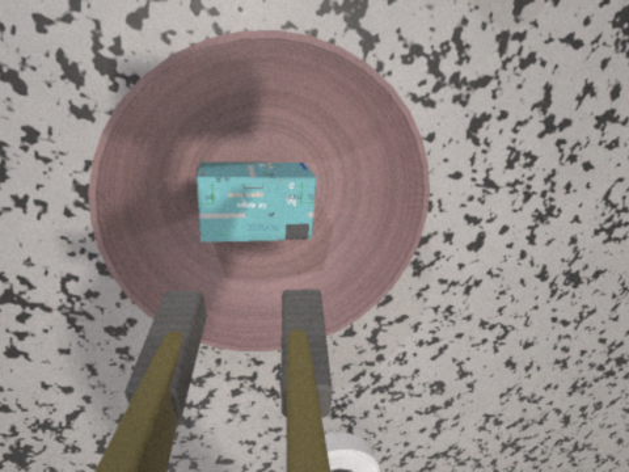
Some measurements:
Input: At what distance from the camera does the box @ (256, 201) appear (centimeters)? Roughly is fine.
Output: The camera is 21 cm from the box @ (256, 201).
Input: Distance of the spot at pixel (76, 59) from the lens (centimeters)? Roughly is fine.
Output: Its depth is about 20 cm.
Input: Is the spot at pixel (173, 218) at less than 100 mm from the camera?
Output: no
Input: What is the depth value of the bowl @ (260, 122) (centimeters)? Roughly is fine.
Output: Roughly 23 cm.
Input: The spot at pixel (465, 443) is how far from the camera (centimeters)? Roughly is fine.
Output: About 41 cm.
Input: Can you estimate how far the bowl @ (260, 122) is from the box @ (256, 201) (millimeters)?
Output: Estimated: 50 mm.
